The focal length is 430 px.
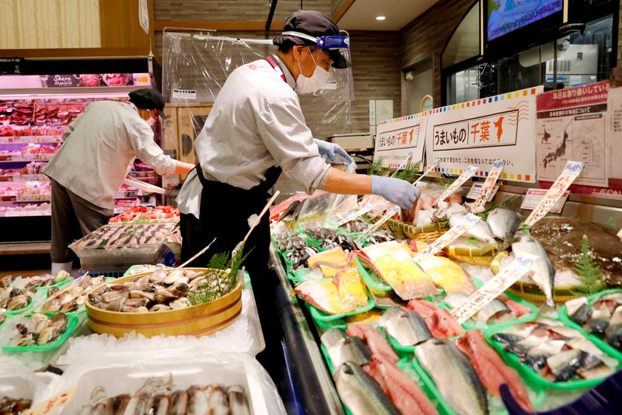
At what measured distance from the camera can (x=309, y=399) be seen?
1.23 meters

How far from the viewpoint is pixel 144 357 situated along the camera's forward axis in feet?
4.24

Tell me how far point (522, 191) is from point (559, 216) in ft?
1.06

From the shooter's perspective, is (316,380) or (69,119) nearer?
(316,380)

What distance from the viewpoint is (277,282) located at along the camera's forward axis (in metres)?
2.28

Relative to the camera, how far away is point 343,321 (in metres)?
1.51

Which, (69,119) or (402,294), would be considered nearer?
(402,294)

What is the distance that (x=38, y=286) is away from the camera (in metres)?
2.18

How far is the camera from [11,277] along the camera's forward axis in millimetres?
2232

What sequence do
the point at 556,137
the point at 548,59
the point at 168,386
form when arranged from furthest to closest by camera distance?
the point at 548,59
the point at 556,137
the point at 168,386

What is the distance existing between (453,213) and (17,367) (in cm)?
195

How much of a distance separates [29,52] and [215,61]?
8.54 ft

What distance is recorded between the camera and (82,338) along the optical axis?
1.49 metres

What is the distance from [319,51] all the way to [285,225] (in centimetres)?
129

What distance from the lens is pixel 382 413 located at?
939mm

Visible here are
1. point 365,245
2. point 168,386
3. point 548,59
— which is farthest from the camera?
point 548,59

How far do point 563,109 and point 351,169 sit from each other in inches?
64.2

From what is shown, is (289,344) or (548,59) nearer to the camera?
(289,344)

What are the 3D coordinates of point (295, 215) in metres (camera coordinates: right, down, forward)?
(-0.12, 0.06, 3.32)

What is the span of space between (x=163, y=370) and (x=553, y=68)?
256 inches

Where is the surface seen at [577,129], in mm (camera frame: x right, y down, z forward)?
(1102, -323, 1786)

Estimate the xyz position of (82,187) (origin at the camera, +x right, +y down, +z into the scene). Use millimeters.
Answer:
(-2205, -192, 4168)

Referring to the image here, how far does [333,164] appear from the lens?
3250mm
